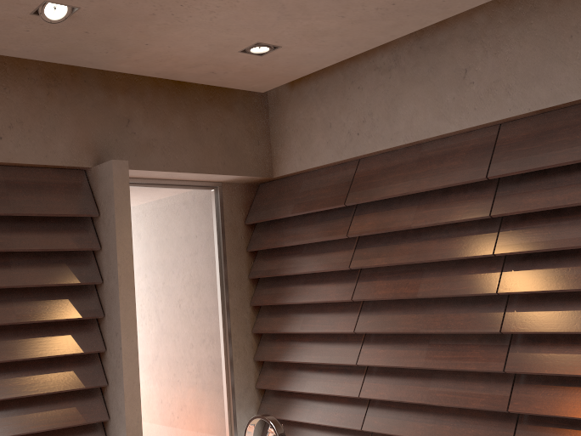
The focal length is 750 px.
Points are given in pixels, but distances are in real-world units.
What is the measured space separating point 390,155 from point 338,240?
0.63 m

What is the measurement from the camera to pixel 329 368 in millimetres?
4729

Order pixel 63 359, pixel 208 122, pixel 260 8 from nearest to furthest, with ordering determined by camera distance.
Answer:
pixel 260 8
pixel 63 359
pixel 208 122

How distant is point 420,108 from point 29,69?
2.17m

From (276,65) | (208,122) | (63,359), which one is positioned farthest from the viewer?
(208,122)

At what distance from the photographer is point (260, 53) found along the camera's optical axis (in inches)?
160

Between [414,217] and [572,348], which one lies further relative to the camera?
[414,217]

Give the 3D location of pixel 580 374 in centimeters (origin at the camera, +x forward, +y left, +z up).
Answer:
(342, -128, -69)

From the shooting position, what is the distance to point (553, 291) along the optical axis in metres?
3.54

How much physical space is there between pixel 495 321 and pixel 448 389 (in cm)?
49

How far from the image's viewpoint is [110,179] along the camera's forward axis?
4.10 metres

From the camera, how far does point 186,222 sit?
4995 mm

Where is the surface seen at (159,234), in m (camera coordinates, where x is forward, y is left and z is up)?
(4.84, 0.85, -0.11)

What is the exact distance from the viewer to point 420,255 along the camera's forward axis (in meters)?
4.12

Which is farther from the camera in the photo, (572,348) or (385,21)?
(385,21)

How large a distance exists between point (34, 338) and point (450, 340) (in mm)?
2207

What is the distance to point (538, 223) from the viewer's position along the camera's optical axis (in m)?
3.67

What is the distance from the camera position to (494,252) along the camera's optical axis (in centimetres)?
376

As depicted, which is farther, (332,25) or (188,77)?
(188,77)

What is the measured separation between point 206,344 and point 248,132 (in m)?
1.45

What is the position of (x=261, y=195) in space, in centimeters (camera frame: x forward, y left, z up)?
(531, 21, 16)

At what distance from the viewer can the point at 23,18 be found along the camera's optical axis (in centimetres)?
330

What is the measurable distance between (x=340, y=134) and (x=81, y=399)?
2188 mm
